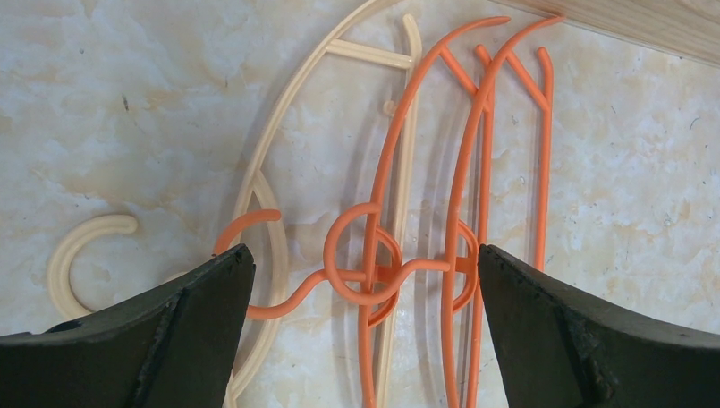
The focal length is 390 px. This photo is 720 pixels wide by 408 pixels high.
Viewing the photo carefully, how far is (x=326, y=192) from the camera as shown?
0.829 ft

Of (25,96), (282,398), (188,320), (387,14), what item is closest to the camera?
(188,320)

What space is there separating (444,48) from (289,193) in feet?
0.468

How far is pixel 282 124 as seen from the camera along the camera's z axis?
0.802ft

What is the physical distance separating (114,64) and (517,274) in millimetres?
233

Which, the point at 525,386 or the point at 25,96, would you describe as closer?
the point at 525,386

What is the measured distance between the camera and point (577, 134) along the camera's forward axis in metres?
0.317

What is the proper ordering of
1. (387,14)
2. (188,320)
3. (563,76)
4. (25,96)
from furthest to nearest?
(563,76) → (387,14) → (25,96) → (188,320)

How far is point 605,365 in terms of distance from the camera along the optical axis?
7.0cm

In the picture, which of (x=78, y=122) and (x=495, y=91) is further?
(x=495, y=91)

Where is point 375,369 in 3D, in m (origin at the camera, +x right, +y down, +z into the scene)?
(0.010, 0.111, 0.260)

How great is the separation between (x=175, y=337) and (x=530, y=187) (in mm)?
281

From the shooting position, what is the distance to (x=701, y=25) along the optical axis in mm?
300

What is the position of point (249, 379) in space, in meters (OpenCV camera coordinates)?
(-0.067, 0.107, 0.234)

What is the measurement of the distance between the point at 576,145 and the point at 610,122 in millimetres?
44

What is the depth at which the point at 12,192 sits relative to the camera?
0.202 m

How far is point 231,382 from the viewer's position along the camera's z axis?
0.230m

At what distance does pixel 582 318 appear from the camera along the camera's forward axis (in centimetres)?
7.9

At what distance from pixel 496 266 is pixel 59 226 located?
0.731ft

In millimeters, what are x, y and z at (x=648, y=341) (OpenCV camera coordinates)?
(46, 22, 60)

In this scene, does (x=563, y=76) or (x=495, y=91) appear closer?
(x=495, y=91)

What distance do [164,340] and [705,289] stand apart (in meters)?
0.471

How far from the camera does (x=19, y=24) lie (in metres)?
0.204
